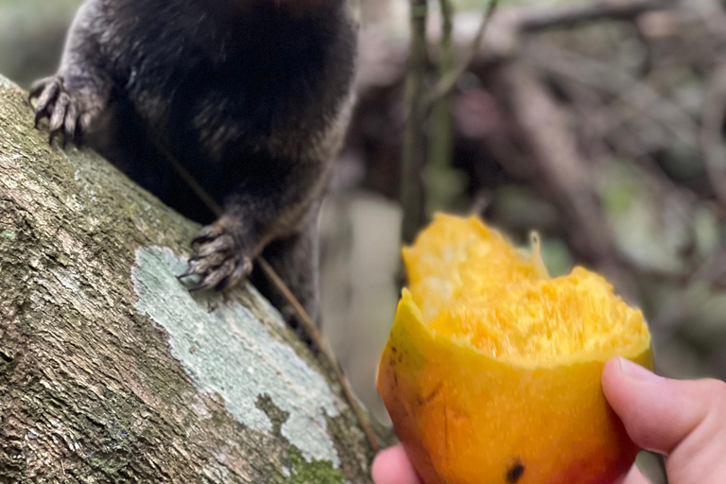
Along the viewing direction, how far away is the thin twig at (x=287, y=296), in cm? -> about 36.7 centimetres
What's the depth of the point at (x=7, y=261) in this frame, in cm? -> about 26.0 centimetres
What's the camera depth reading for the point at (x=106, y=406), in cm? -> about 26.4 centimetres
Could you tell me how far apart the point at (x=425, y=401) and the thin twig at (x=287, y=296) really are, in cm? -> about 11.7 centimetres
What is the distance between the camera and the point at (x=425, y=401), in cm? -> about 26.8 centimetres
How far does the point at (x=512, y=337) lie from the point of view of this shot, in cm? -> about 26.7 centimetres
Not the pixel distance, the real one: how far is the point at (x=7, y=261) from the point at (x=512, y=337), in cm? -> about 16.9 centimetres
